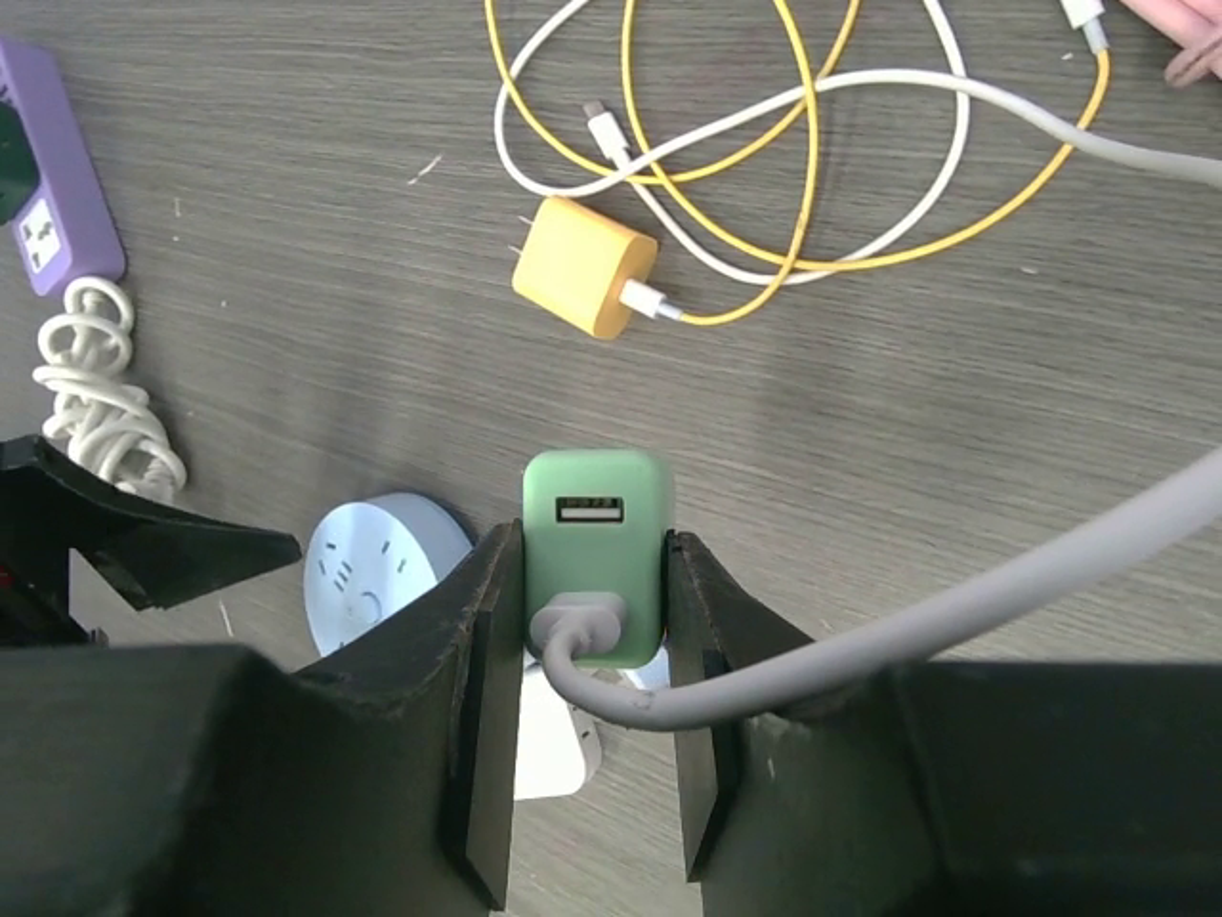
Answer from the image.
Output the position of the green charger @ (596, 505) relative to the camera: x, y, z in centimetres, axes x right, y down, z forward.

(-0.3, 0.8, 12.9)

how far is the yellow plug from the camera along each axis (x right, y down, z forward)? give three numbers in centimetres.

(-1.2, -7.2, 28.1)

